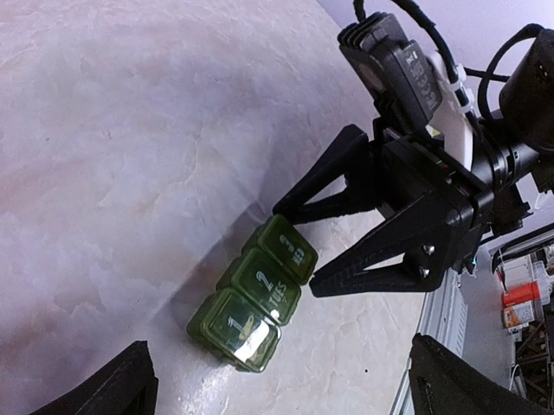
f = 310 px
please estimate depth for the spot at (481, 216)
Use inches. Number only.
5.2
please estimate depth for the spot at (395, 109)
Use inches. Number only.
5.0
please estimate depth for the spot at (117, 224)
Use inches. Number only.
5.5
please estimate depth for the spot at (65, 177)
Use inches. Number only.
5.0
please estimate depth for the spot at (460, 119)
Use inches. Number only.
5.1
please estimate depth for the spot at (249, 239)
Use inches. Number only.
7.0
